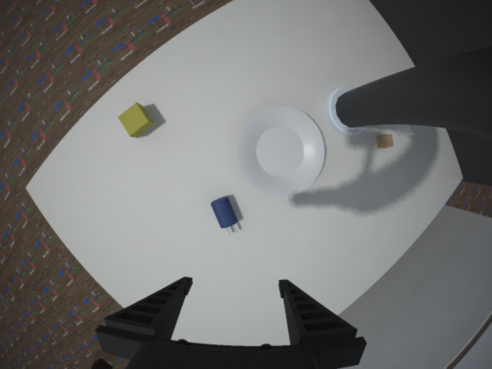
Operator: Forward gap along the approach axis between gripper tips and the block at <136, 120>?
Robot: 190mm
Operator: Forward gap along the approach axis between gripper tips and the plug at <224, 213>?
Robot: 222mm
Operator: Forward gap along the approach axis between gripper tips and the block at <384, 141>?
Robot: 269mm
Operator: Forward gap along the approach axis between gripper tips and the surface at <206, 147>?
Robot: 244mm
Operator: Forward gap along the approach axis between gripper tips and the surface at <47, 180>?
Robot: 197mm
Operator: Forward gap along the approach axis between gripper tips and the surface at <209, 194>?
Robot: 245mm
